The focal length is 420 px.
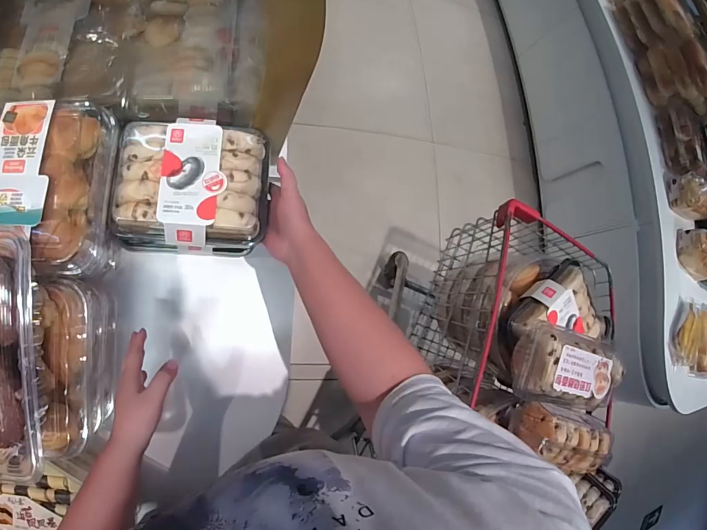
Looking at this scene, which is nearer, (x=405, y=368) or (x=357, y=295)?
(x=405, y=368)

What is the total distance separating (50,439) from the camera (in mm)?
331

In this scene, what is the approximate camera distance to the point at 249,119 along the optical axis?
0.571m

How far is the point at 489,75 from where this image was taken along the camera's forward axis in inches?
68.70

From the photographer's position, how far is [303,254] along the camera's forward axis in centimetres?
48.0

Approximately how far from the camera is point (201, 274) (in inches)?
24.44

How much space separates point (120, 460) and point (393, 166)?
1331 mm

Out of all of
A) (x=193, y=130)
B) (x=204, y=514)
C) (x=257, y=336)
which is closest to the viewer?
(x=204, y=514)

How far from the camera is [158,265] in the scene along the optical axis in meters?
0.609

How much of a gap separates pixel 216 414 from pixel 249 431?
6.0 cm

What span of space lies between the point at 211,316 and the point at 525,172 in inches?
60.14

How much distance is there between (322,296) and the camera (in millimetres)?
460

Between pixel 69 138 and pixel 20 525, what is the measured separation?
52.2 centimetres

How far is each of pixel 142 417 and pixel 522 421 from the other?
1.674ft

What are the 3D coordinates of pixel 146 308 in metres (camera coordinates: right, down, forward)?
(-0.314, 0.066, 0.587)

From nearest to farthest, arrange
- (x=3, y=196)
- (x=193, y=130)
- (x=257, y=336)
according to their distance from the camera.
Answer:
(x=3, y=196) → (x=193, y=130) → (x=257, y=336)

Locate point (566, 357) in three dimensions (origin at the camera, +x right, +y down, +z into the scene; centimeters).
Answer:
(30.9, 12.1, 53.2)

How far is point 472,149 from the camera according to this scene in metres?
1.622

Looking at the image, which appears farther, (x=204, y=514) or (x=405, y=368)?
(x=405, y=368)

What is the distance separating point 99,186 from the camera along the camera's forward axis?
413 mm

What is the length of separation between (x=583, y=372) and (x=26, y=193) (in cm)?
76.1

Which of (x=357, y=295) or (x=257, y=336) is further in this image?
(x=257, y=336)

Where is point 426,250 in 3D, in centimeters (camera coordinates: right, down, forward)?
(26.0, -5.4, 148.7)
